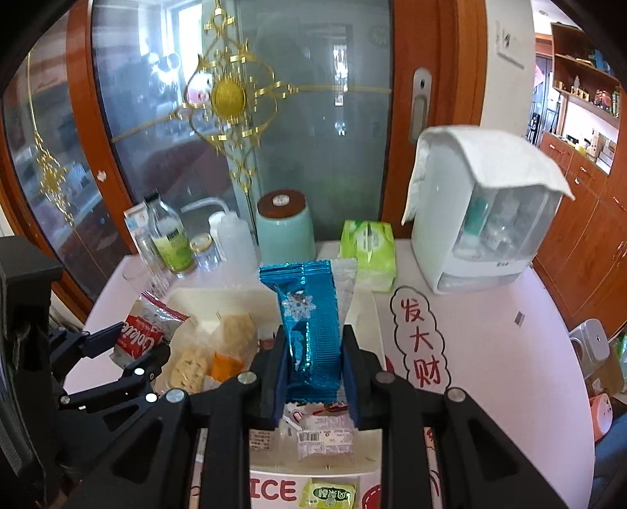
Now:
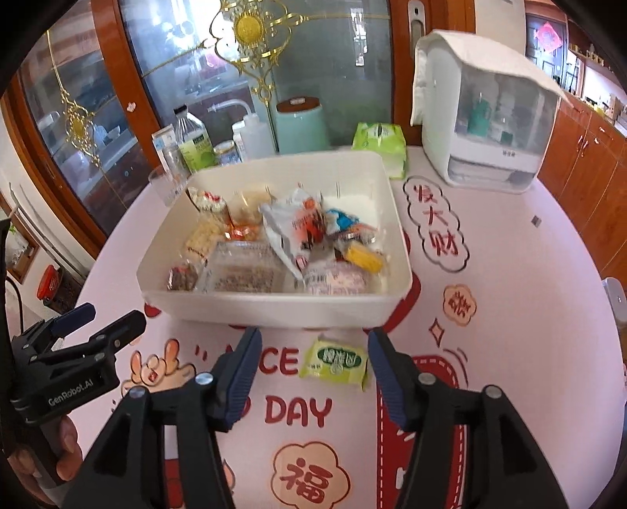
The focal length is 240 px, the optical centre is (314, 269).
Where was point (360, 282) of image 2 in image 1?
[350, 438]
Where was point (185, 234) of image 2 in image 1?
[170, 360]
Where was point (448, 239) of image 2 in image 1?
[431, 366]
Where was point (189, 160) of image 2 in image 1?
[164, 255]
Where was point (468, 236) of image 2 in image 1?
[451, 359]
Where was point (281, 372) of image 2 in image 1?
[282, 498]
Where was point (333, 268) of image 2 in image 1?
[324, 424]
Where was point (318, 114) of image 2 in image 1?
[303, 219]
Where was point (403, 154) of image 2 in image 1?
[393, 270]
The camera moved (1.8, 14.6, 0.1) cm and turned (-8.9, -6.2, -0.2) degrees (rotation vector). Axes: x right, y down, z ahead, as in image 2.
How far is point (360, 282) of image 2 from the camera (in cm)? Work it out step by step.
Match in image 1: (350, 438)
Lens distortion: too large to triangulate
Estimated depth: about 24.8 cm
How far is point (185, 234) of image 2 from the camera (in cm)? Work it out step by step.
Match in image 1: (170, 360)
Lens distortion: too large to triangulate
Estimated depth: about 33.7 cm
